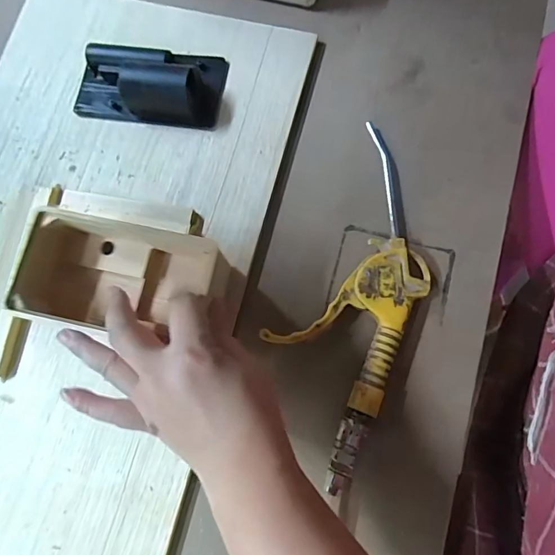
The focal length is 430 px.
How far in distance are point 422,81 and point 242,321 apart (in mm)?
246

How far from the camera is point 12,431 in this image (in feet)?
1.020

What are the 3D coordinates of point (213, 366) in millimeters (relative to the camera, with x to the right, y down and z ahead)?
(-34, 47, 228)

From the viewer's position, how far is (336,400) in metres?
0.313

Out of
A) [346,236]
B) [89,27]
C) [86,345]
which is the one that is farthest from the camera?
[89,27]

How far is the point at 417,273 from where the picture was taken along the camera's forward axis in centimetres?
31.6

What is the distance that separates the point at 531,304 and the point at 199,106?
32.9 centimetres

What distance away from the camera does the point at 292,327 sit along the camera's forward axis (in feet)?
1.059

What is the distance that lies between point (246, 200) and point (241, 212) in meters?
0.011

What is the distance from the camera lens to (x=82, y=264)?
31.1 cm

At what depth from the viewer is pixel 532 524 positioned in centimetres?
18.8

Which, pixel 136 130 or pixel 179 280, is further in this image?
pixel 136 130

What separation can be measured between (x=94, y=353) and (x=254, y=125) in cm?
21.1

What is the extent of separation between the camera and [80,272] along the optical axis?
0.311m

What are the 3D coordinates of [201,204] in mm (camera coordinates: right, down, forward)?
(-59, -57, 337)

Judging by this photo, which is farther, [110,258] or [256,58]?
[256,58]

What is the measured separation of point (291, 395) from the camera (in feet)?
1.028

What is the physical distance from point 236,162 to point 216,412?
0.653 ft

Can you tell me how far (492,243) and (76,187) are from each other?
32.7cm

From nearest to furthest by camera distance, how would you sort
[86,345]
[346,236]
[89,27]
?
[86,345], [346,236], [89,27]

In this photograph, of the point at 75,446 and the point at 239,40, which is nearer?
the point at 75,446

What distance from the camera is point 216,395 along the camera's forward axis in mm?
223

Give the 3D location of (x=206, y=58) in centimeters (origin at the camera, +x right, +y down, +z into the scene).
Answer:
(-5.9, -18.2, 36.1)
